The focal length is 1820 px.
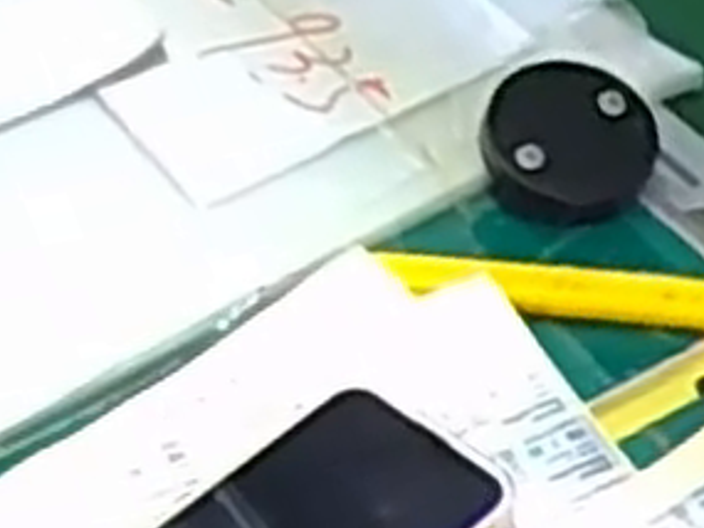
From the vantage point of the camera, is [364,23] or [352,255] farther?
[364,23]

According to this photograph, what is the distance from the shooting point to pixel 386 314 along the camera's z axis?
0.593m

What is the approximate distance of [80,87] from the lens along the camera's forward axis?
0.674 metres

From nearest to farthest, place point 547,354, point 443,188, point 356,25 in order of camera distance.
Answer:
point 547,354, point 443,188, point 356,25

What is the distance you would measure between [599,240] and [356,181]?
8.8cm

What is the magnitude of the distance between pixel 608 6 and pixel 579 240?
0.106 meters

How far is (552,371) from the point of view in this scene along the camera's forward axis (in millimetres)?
574

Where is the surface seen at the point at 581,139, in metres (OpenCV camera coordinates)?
(0.079, -0.043, 0.634)

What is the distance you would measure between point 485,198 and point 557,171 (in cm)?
2.6

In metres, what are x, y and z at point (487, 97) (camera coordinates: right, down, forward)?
(0.049, -0.060, 0.663)

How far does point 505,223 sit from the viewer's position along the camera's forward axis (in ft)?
2.048

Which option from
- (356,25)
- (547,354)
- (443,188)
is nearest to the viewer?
(547,354)

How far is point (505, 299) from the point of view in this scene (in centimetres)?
59.2

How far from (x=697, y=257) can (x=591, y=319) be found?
44 mm

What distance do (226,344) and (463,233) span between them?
0.093 metres

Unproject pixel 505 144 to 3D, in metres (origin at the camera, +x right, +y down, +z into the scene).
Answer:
(0.052, -0.041, 0.626)

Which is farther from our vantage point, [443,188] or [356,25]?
[356,25]

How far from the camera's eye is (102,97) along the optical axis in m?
0.673

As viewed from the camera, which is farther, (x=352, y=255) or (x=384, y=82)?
(x=384, y=82)

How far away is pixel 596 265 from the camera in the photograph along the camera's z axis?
612 millimetres

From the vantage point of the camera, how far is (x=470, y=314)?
0.591 m

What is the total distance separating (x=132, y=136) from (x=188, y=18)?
0.229 feet

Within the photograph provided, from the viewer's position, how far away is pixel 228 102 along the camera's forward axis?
67.5cm
